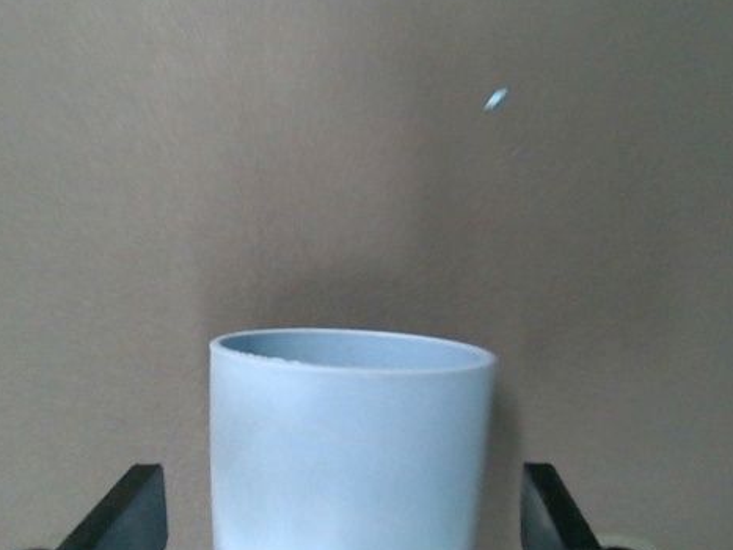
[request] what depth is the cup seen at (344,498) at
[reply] It's 5.4 inches away.
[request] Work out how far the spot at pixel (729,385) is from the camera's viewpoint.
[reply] Roughly 8.3 inches.
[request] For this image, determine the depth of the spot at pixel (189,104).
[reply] Close to 8.6 inches.
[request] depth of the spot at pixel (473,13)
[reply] Looks like 8.7 inches.
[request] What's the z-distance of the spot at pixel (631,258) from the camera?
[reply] About 8.5 inches.
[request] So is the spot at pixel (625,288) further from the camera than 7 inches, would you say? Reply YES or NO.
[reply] YES
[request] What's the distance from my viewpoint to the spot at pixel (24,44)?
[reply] It's 8.6 inches away.
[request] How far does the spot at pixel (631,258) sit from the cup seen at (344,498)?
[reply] About 5.4 inches, straight-line.
